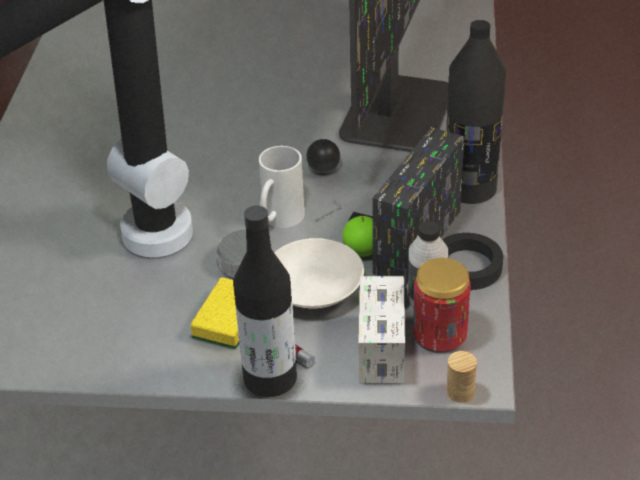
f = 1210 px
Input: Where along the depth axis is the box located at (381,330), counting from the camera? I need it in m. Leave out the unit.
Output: 1.66
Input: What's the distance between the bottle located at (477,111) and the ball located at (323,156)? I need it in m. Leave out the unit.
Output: 0.29
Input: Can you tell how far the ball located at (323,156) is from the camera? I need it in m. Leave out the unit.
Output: 2.03
